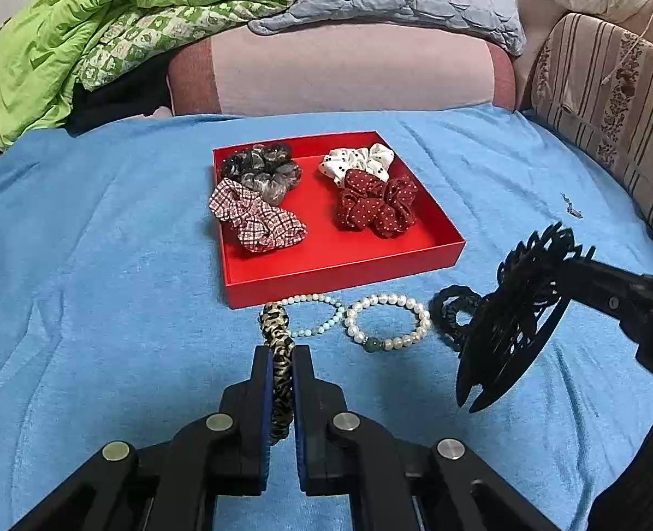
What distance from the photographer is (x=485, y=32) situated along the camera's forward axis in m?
0.59

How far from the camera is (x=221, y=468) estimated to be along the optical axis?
2.47 inches

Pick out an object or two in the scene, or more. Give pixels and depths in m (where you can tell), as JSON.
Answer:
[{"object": "small dark trinket", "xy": [570, 207]}, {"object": "black lacy hair clip", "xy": [510, 324], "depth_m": 0.151}, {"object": "red tray", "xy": [395, 259], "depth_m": 0.307}, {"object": "pink cushion", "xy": [351, 73], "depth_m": 0.589}, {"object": "pearl bracelet", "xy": [387, 322]}, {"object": "leopard-print hair tie", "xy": [278, 335]}]

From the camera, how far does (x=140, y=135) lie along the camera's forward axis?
0.51m

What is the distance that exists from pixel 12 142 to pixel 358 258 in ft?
2.42

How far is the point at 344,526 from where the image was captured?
0.567 feet

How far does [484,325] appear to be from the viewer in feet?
0.53

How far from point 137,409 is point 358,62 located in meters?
0.67

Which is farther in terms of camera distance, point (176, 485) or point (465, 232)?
point (465, 232)

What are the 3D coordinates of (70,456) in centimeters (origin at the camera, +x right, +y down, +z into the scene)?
(-19.4, 15.2, 17.3)

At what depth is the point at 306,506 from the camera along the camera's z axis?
18.2cm

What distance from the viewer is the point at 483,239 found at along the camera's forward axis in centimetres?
37.7

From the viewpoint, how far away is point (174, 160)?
0.46 metres

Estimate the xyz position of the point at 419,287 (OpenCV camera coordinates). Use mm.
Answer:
(92, 21, 322)

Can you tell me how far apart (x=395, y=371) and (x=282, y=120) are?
495 mm

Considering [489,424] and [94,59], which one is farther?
[94,59]

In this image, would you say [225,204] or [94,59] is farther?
[94,59]

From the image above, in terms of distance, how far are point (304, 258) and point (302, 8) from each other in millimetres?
501
